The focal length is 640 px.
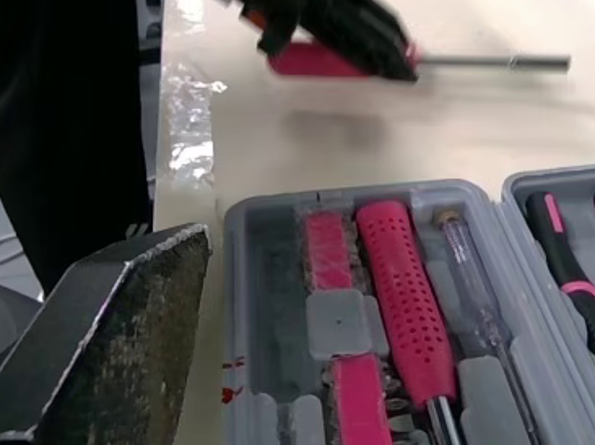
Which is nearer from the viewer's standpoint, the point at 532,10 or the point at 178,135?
the point at 178,135

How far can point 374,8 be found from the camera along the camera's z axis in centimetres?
33.6

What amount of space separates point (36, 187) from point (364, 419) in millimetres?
765

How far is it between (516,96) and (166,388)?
347 millimetres

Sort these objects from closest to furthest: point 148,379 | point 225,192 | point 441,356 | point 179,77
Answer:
1. point 148,379
2. point 441,356
3. point 225,192
4. point 179,77

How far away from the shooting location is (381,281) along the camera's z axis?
0.25 meters

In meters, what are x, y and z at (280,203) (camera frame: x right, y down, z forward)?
(-0.007, -0.008, 0.287)

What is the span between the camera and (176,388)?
8.7 centimetres

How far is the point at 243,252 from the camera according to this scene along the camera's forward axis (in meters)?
0.27

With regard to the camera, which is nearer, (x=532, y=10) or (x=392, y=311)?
(x=392, y=311)

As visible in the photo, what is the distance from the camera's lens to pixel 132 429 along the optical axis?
0.07 metres

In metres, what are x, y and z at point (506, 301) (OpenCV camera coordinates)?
(0.082, 0.031, 0.242)

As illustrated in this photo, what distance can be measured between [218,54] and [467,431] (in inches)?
12.11

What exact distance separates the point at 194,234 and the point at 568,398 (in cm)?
16.7

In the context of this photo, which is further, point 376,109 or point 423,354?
point 376,109

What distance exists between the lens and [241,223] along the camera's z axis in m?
0.28

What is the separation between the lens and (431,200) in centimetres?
27.9

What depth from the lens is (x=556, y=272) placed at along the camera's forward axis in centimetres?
25.4

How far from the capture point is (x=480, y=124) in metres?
0.36

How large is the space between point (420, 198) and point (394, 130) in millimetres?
88

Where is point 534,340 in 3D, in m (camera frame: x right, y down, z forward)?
(0.087, 0.043, 0.226)

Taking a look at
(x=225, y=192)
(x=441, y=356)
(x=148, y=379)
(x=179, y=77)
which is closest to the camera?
(x=148, y=379)
